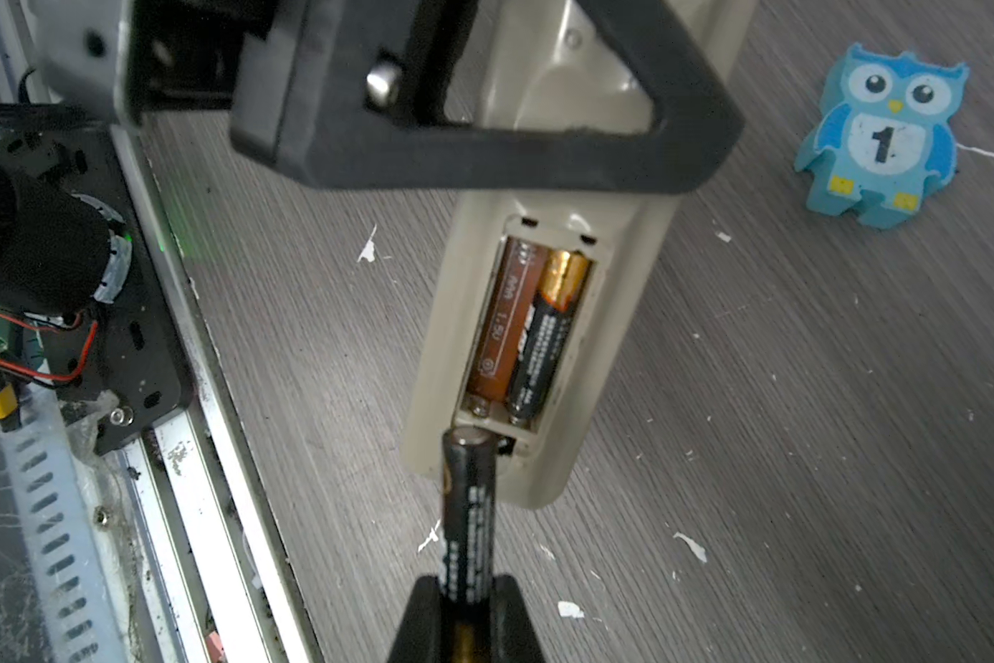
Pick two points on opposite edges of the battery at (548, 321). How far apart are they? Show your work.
True size ≈ 4.4 cm
Edges: (516, 424), (571, 252)
Size in the image = √((571 - 516)² + (424 - 252)²) = 181 px
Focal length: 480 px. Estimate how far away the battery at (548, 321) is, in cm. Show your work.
Depth = focal length × true size / size in the image = 480 × 4.4 / 181 = 11.7 cm
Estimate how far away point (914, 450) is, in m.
0.206
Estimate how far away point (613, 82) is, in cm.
9.3
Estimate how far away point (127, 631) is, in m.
0.244
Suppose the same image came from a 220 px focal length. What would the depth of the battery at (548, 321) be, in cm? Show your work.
Depth = focal length × true size / size in the image = 220 × 4.4 / 181 = 5.3 cm
